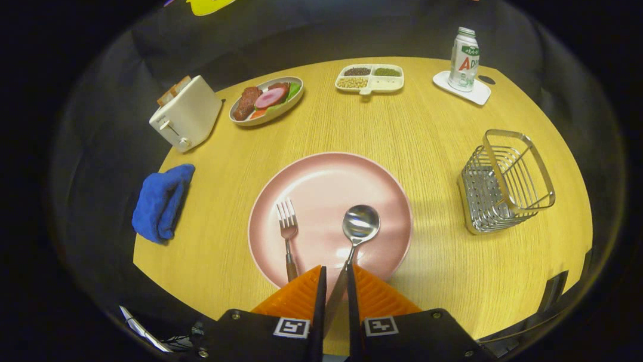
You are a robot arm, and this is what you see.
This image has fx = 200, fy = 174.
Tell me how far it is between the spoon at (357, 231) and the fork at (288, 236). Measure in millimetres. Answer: approximately 80mm
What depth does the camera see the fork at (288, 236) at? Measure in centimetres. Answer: approximately 22.0cm
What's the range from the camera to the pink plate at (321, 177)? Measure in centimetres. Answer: approximately 26.1cm
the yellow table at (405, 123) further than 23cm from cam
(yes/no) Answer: yes
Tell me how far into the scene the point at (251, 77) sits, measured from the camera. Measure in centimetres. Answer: approximately 61.0cm
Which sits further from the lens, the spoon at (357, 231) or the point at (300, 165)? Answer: the point at (300, 165)
